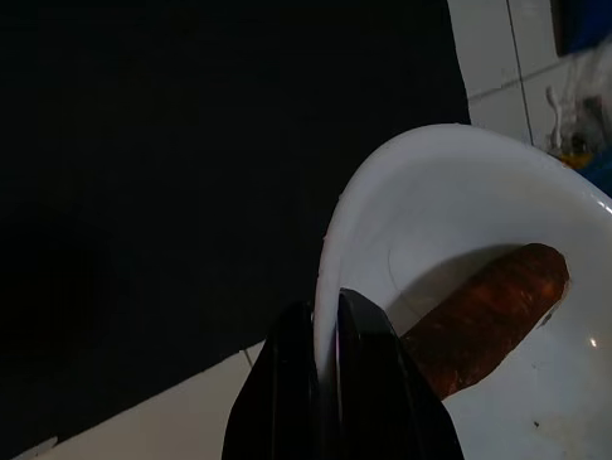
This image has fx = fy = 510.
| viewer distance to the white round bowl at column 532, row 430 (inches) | 6.3 |
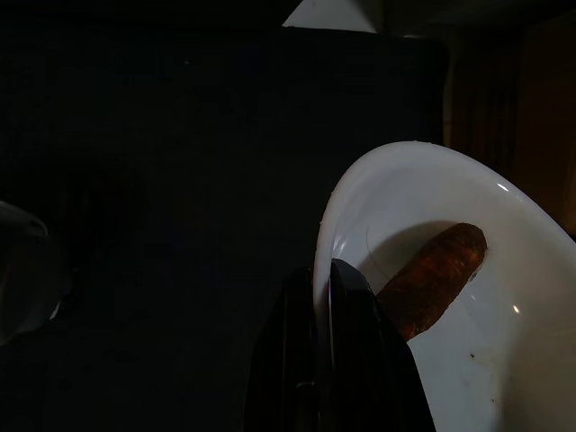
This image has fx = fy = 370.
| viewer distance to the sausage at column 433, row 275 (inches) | 5.5 |
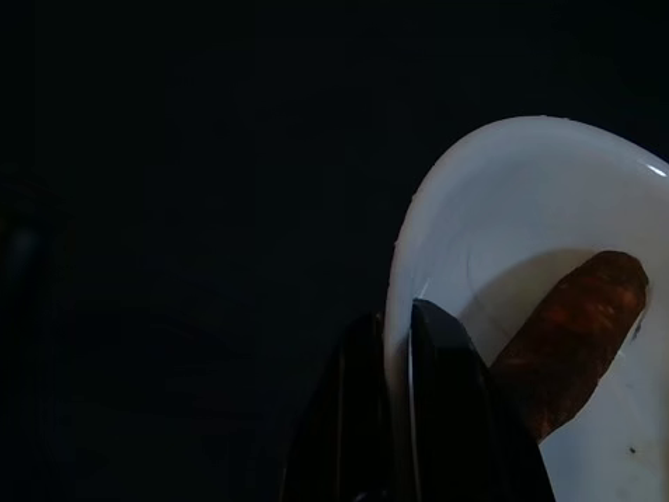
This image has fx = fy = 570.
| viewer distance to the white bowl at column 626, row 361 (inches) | 6.8 |
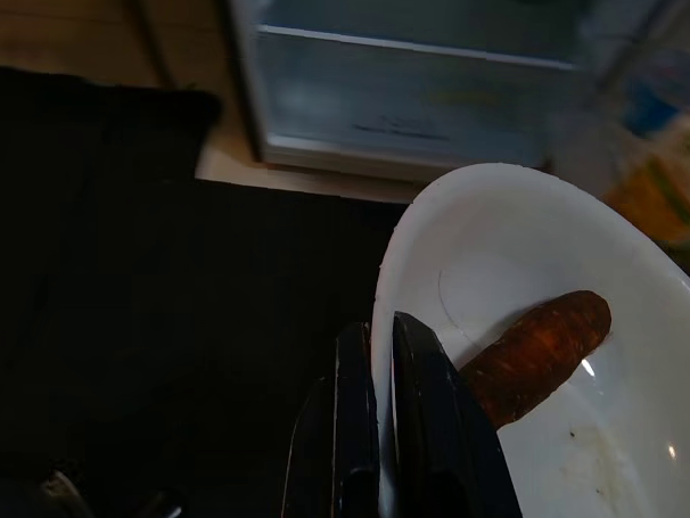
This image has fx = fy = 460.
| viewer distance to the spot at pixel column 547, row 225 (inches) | 6.1 |
